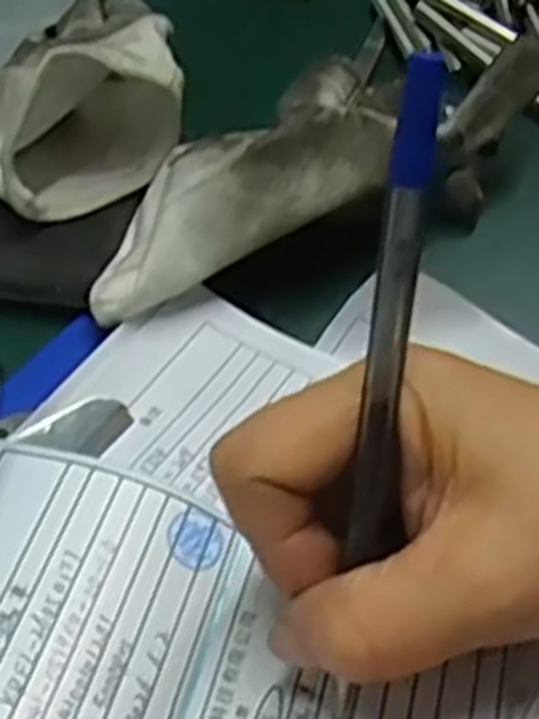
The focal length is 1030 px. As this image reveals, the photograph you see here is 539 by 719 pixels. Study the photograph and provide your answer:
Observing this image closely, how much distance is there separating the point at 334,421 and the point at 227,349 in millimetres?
101

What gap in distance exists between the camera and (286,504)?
20.9 cm

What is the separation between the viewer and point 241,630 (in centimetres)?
24.8

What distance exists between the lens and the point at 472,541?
19.9 centimetres

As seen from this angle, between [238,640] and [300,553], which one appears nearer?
[300,553]

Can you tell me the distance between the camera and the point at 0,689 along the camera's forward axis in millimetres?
226

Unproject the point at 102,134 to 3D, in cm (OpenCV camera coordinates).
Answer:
(-5.8, -7.8, 35.4)

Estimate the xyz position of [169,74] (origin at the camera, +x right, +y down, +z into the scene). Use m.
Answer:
(-0.031, -0.090, 0.318)

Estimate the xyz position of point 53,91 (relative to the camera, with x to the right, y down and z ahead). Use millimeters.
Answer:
(-67, -83, 316)

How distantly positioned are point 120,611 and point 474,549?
3.41 inches

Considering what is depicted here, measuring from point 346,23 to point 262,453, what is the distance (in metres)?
0.28

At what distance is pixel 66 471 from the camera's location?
0.856 ft

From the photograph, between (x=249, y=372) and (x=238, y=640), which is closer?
(x=238, y=640)

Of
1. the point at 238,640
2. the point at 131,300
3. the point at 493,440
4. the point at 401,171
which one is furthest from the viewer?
the point at 131,300

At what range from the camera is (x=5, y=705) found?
8.81 inches

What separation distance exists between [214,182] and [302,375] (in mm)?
62

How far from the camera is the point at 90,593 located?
0.791ft

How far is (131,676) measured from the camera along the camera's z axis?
0.23 m

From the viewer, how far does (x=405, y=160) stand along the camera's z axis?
0.18 metres

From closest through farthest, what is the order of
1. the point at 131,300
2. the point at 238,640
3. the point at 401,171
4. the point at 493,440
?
1. the point at 401,171
2. the point at 493,440
3. the point at 238,640
4. the point at 131,300

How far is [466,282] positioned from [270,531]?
0.16 meters

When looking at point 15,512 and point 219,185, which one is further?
point 219,185

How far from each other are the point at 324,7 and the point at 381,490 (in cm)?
29.1
